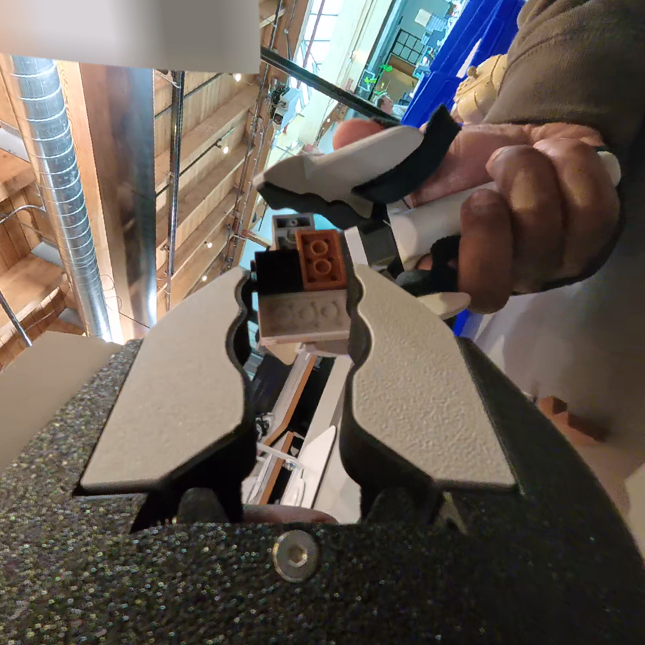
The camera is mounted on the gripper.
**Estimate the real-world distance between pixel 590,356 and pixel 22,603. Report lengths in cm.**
My estimate is 21.9 centimeters.

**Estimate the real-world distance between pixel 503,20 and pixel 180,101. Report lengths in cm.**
My estimate is 391.5 centimeters.

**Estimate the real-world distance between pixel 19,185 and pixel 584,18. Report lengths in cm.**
My estimate is 332.1 centimeters.

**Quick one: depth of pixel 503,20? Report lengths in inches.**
26.5 inches from the camera.

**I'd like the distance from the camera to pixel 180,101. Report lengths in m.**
Somewhere near 3.665 meters.

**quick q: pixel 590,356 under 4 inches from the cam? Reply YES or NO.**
NO

